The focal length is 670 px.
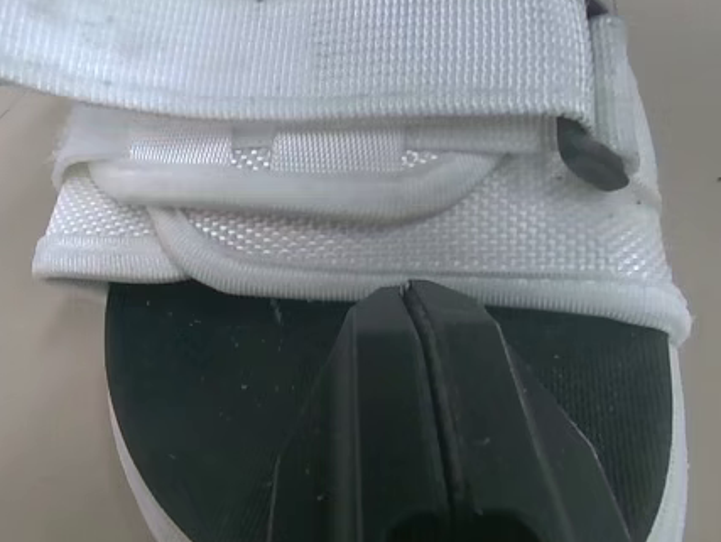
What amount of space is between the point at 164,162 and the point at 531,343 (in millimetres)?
68

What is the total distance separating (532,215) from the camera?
0.103 metres

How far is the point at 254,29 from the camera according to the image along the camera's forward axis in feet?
0.361

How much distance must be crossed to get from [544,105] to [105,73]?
6.8 centimetres

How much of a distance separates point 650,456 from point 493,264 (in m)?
0.035

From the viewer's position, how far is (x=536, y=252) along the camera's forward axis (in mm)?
102

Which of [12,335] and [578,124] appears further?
[12,335]

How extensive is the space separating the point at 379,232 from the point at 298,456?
5.1 centimetres

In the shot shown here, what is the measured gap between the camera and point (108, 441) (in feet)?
0.377

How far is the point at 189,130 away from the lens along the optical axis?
0.113 meters

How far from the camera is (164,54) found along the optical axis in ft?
0.354

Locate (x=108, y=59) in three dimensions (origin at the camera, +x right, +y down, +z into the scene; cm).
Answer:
(-4.0, -3.4, 10.6)

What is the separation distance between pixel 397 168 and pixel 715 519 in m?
0.067

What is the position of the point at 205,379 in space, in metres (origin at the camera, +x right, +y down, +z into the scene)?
(-0.025, 0.017, 0.108)

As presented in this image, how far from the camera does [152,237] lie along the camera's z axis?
0.396ft

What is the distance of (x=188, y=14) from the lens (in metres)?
0.110

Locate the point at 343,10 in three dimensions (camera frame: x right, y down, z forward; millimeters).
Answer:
(-3, -42, 108)

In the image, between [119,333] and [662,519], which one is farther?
[119,333]

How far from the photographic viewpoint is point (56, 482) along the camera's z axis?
11.2 cm

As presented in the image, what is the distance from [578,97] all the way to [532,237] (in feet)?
0.070
